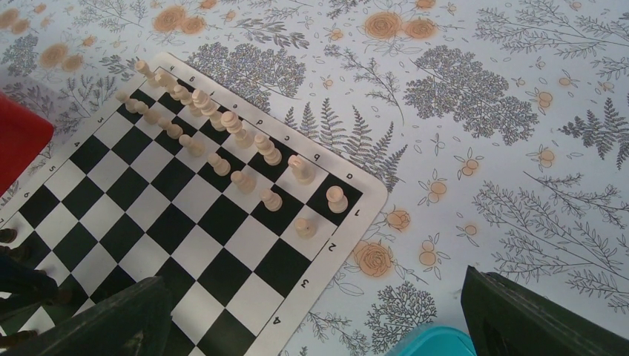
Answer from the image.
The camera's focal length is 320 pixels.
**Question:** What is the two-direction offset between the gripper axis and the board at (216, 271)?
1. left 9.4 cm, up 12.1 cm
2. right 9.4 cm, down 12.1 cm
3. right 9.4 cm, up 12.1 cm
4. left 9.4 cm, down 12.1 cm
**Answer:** 4

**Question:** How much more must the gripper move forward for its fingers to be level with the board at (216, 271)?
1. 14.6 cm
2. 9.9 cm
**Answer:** 1

